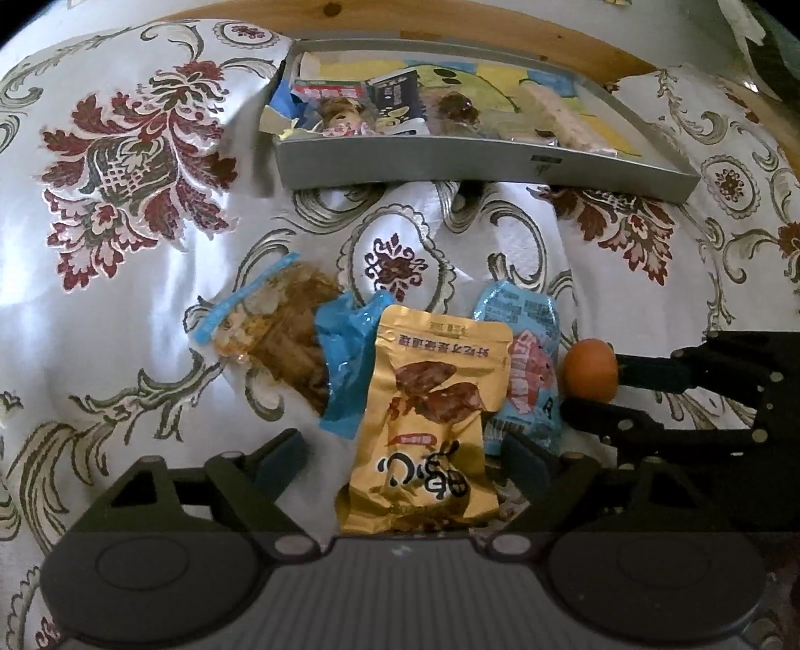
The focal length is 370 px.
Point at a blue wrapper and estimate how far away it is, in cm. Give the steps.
Position in the image: (345, 328)
Edges: (322, 428), (355, 305)
Size in the image = √((355 − 322)² + (428 − 305)²) = 127 px
Real size ≈ 5.7 cm
Distance from the camera = focal length × real size ÷ size in the image = 370 × 5.7 ÷ 127 = 16.6 cm
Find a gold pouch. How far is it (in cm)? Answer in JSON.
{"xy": [418, 475], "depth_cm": 14.0}
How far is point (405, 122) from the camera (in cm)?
21.6
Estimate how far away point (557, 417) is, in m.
0.173
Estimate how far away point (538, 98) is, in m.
0.262
